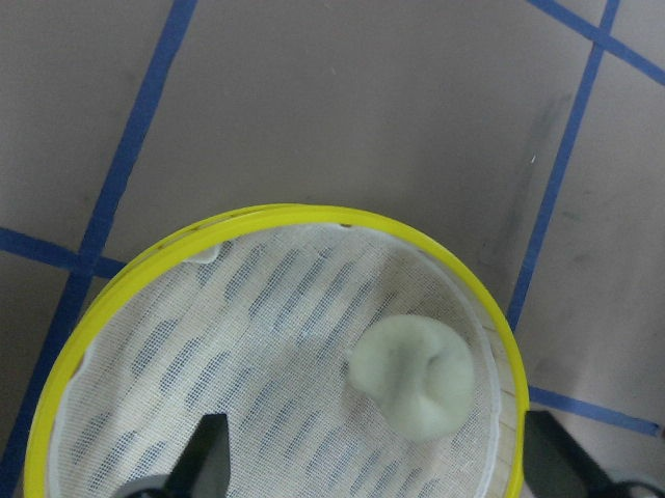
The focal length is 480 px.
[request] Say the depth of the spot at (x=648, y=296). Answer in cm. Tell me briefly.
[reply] The spot at (x=648, y=296) appears at a camera distance of 34.3 cm.
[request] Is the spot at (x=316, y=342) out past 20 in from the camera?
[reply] no
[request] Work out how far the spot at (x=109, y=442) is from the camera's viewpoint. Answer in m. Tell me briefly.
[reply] The spot at (x=109, y=442) appears at a camera distance of 0.212 m.
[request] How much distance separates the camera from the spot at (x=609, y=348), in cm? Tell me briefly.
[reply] The camera is separated from the spot at (x=609, y=348) by 33.4 cm.
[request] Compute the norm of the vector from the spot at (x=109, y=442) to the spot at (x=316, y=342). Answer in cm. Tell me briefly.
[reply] The Euclidean distance from the spot at (x=109, y=442) to the spot at (x=316, y=342) measures 10.2 cm.
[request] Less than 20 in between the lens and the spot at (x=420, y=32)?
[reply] yes
